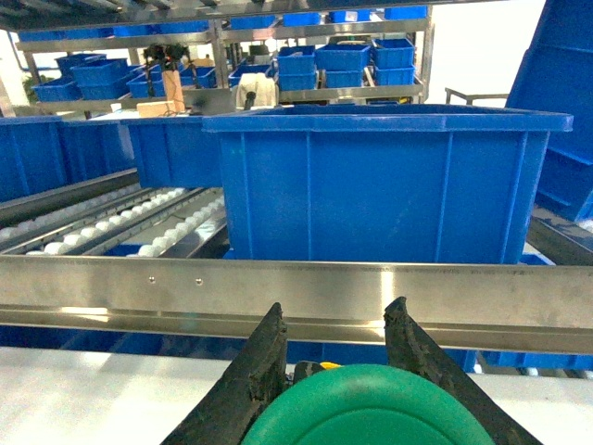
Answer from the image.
The breadth of the large blue bin is about 0.150 m.
The Euclidean distance from the large blue bin to the green button measures 0.324 m.
End to end, the large blue bin spans about 0.317 m.
